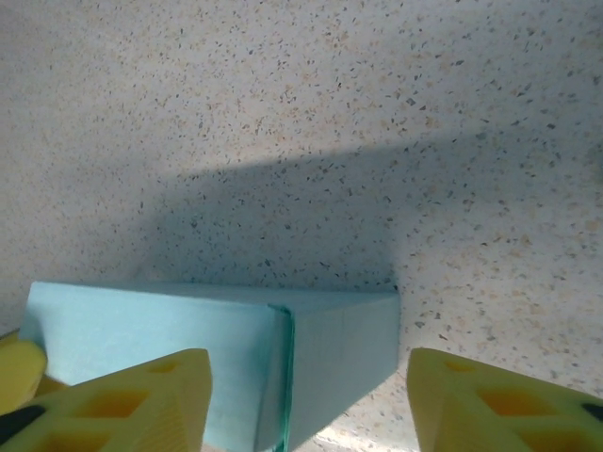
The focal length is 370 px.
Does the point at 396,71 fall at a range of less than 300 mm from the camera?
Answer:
Yes
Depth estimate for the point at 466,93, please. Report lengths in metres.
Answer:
About 0.177 m
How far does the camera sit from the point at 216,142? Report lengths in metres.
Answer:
About 0.262 m
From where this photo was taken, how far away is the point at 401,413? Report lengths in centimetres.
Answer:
About 18.3 cm
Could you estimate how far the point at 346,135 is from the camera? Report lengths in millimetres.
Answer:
About 209 mm
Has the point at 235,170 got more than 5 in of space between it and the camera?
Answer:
Yes
